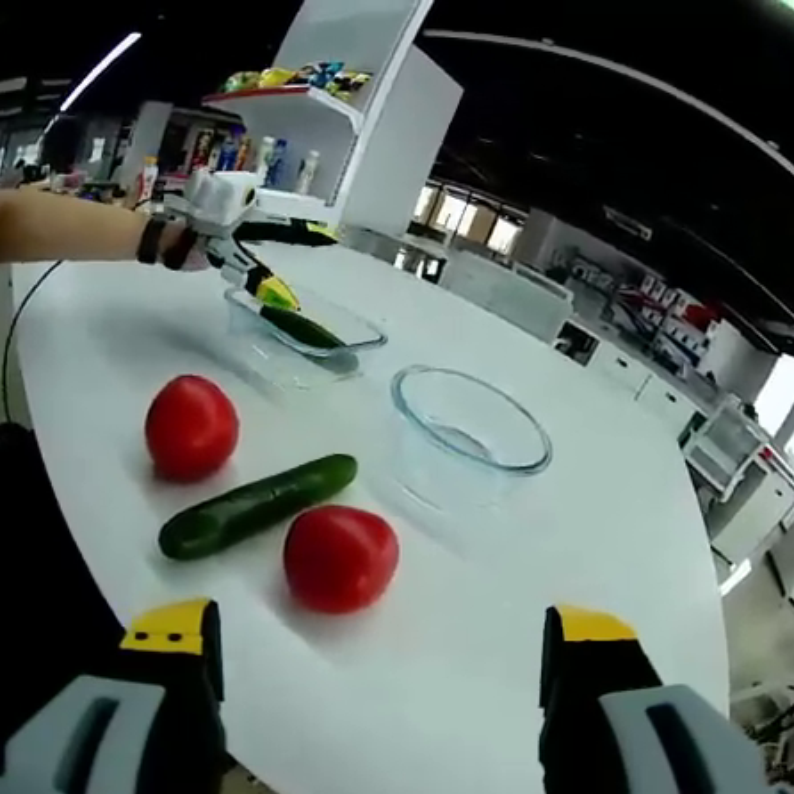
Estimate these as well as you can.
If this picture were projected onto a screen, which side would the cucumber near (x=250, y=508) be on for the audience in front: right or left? left
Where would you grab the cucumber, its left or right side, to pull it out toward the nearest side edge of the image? left
